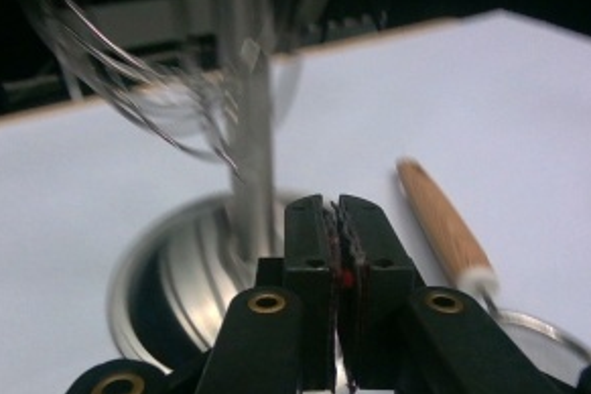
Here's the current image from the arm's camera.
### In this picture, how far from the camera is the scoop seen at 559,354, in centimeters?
It's about 19 centimeters away.

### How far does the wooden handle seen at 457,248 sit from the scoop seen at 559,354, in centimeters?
The distance is about 6 centimeters.

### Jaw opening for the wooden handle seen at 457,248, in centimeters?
Probably around 2 centimeters.

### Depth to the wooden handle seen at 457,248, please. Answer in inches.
The wooden handle seen at 457,248 sits about 9 inches away.

